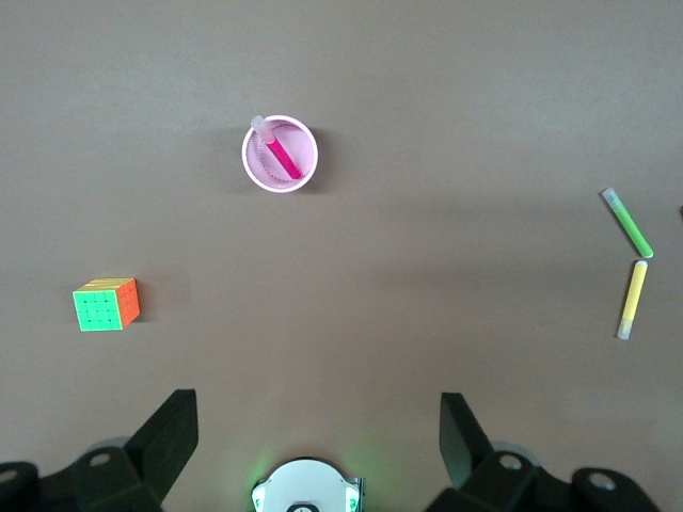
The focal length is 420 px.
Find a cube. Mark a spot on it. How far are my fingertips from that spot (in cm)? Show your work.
Where the fingertips would meet: at (318, 416), depth ≈ 16.4 cm
Cube: at (106, 304), depth ≈ 57.0 cm
Forward = object depth − fingertip depth = 57.0 − 16.4 = 40.6 cm
Right of the fingertips ≈ -32.1 cm
Down from the fingertips ≈ -0.1 cm
Total distance = √(forward² + right² + down²) = √(40.6² + (-32.1)² + (-0.1)²) = 51.8 cm
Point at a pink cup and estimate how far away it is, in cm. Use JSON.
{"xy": [280, 154], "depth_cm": 52.7}
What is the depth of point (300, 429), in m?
0.706
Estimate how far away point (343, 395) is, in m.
0.691
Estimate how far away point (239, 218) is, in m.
0.607
